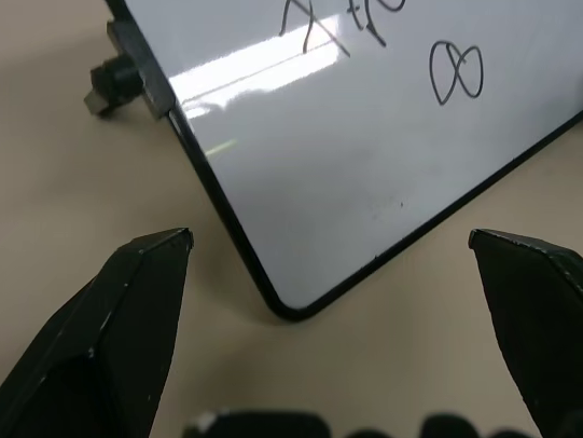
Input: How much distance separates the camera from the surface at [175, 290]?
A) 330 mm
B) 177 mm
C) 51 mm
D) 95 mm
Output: D
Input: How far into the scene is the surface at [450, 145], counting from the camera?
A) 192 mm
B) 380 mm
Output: A
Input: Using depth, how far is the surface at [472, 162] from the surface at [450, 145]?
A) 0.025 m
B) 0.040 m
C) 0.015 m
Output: C
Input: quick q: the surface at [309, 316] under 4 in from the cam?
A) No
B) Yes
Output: A
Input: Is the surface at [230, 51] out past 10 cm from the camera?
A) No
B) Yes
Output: B
